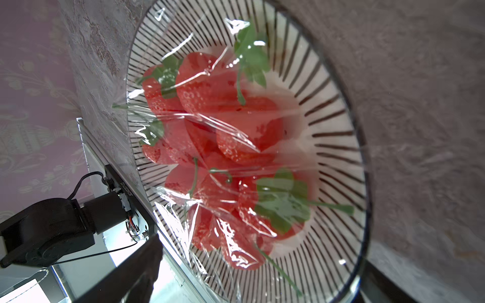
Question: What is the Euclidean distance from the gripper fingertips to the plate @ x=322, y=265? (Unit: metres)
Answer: 0.055

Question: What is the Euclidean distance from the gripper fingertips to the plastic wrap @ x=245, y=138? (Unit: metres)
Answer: 0.056

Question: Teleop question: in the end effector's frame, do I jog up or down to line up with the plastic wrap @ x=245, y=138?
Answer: up

